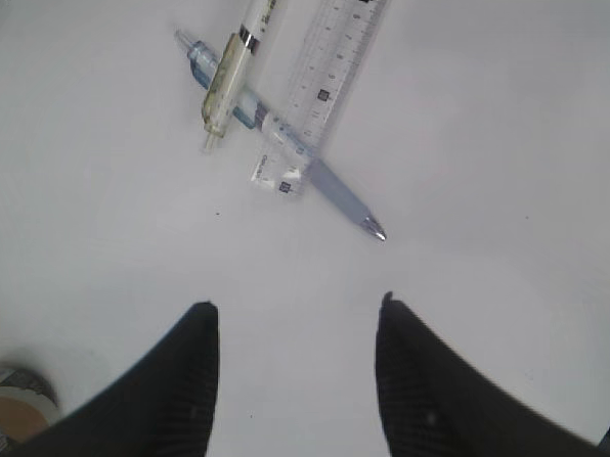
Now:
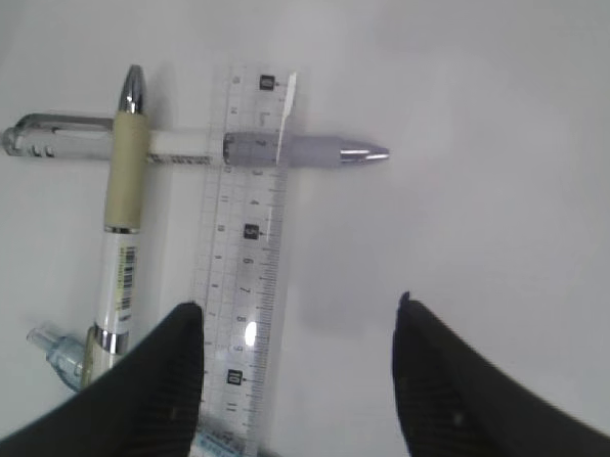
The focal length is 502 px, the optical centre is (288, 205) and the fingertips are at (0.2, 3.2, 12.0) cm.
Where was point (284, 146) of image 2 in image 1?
out of view
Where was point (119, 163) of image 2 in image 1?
out of view
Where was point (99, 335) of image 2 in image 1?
[244, 36]
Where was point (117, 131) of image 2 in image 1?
out of view
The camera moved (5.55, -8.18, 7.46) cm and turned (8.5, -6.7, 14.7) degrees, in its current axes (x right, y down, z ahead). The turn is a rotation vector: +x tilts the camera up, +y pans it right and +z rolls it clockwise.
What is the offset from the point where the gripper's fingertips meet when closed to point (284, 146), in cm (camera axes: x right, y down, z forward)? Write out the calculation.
In image 1: out of view, so can't triangulate
Depth by eye ~ 17.0 cm
Right of the camera = (x - centre x) * depth / focal length = (284 - 288) * 17.0 / 502 = -0.1 cm
Down from the camera = (y - centre y) * depth / focal length = (146 - 205) * 17.0 / 502 = -2.0 cm
Offset = (right, down, depth) - fingertips = (-0.1, -2.0, 17.0) - (0.2, 3.2, 12.0) = (-0.3, -5.2, 5.0) cm
Is that point where the fingertips would close? no
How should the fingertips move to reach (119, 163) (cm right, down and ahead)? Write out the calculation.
In image 1: out of view, so can't triangulate
Depth by eye ~ 16.6 cm
Right of the camera = (x - centre x) * depth / focal length = (119 - 288) * 16.6 / 502 = -5.6 cm
Down from the camera = (y - centre y) * depth / focal length = (163 - 205) * 16.6 / 502 = -1.4 cm
Offset = (right, down, depth) - fingertips = (-5.6, -1.4, 16.6) - (0.2, 3.2, 12.0) = (-5.8, -4.6, 4.6) cm
Is that point where the fingertips would close? no
